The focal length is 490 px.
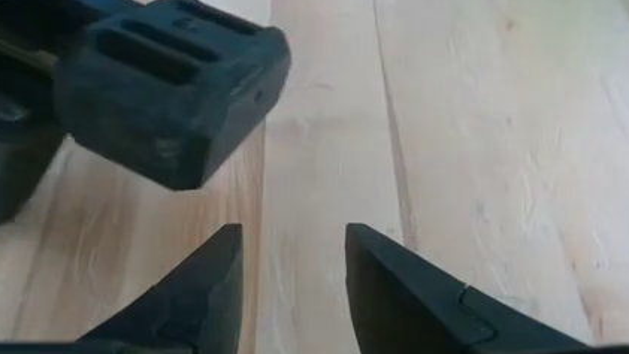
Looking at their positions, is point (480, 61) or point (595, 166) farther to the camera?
point (480, 61)

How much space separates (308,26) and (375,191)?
0.084 metres

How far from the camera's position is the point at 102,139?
0.088 m

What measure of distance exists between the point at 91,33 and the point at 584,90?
0.159 m

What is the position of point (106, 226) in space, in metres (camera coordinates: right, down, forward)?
(-0.072, 0.017, 0.160)

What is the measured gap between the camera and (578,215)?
15.0 centimetres

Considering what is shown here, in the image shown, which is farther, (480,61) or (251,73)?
(480,61)

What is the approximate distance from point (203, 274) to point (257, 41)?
0.178 feet

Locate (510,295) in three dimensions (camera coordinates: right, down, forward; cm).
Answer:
(5.3, 3.2, 14.0)

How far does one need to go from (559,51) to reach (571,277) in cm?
8.6

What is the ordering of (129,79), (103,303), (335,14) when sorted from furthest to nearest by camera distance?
(335,14) → (103,303) → (129,79)

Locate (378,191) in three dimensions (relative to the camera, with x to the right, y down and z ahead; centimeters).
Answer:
(2.0, 0.5, 16.0)

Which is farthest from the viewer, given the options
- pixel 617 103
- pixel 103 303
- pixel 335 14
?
pixel 335 14

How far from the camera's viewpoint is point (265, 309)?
142 millimetres

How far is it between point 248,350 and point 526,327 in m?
0.089

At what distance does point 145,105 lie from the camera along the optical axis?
84 millimetres

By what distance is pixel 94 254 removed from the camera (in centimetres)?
15.5

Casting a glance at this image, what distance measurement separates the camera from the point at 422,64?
186 mm

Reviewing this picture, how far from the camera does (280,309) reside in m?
0.142

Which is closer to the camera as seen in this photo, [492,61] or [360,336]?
[360,336]

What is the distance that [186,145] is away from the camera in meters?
0.084

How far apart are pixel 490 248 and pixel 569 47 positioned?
8.8 centimetres

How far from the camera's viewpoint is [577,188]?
155mm
